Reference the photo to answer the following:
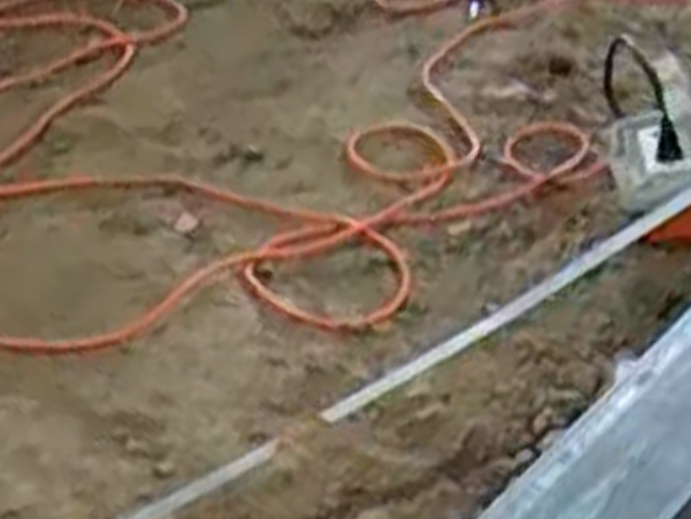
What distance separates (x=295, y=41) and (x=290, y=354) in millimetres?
618

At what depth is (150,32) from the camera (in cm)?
164.2

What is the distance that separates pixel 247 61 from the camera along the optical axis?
5.157ft

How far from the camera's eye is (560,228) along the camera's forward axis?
124.7cm

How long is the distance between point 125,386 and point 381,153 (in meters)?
0.418

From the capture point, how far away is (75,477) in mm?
992

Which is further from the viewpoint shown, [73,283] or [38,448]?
[73,283]

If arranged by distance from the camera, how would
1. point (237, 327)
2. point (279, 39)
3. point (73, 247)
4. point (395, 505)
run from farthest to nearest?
point (279, 39) > point (73, 247) > point (237, 327) > point (395, 505)

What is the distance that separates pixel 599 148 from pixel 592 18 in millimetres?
317

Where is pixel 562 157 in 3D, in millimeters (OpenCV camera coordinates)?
(209, -98, 1338)

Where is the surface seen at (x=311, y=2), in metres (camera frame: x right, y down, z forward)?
(-0.043, -0.322, 1.728)

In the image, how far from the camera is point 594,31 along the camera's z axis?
5.133 ft

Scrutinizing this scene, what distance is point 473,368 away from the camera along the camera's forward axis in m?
1.078

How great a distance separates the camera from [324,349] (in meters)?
1.107

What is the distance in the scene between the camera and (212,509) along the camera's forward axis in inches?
38.07

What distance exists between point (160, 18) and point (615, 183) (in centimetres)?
68.2

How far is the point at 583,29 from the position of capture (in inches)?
62.01

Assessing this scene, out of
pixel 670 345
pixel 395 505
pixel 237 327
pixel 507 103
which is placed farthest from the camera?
pixel 507 103

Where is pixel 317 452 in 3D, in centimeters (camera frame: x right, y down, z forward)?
(-2.1, 14.5, 101.3)

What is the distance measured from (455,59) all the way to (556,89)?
0.145m

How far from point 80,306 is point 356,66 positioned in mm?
532

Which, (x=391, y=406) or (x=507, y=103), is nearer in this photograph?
(x=391, y=406)
